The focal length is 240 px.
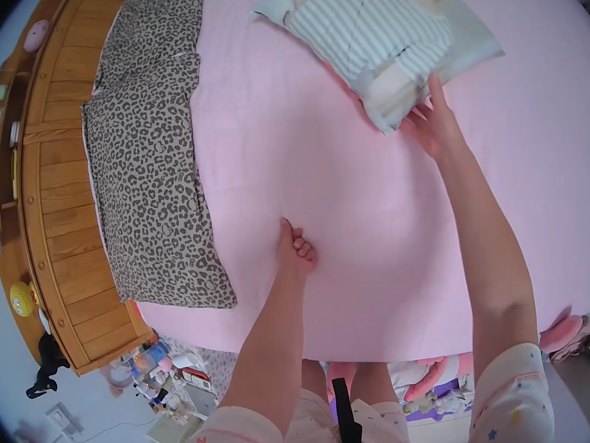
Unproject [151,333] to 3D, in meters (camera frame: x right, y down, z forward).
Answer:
(-0.569, 0.432, 0.734)

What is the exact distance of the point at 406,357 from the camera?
19.91 inches

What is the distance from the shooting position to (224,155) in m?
0.525

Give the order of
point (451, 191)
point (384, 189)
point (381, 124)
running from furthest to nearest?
point (384, 189), point (381, 124), point (451, 191)

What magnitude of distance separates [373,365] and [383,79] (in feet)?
2.505

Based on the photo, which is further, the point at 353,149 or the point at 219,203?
the point at 219,203

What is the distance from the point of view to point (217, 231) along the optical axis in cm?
56.2

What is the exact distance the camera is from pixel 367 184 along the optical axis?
0.463 m

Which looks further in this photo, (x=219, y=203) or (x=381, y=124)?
(x=219, y=203)

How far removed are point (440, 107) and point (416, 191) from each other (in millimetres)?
201

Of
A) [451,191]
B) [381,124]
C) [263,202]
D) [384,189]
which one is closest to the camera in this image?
[451,191]

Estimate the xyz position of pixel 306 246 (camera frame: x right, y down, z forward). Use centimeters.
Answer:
(2.3, 5.4, 50.4)

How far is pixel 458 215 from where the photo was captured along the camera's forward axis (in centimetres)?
25.2

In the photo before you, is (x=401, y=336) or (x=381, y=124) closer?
(x=381, y=124)

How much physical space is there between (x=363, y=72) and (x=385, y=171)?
0.203 m

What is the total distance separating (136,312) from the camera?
0.687 metres

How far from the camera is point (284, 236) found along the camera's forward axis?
525 millimetres

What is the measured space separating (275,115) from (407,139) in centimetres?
28.5

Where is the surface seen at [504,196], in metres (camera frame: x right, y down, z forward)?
(0.443, -0.056, 0.358)

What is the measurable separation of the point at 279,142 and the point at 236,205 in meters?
0.174

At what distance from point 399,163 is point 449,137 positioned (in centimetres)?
17.6

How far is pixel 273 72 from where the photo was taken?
0.466 meters

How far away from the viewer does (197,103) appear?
0.518 m
